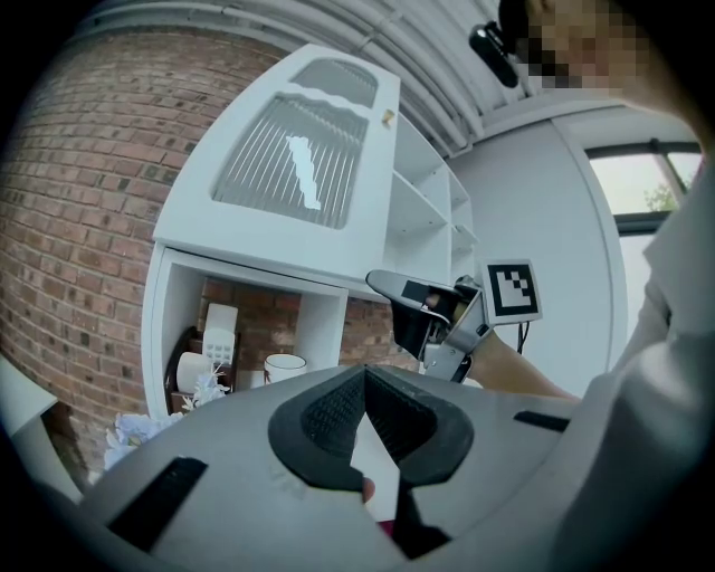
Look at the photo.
### What's the depth to pixel (499, 182)? A rough figure will do.
~91 cm

### Is there a mug in view?
yes

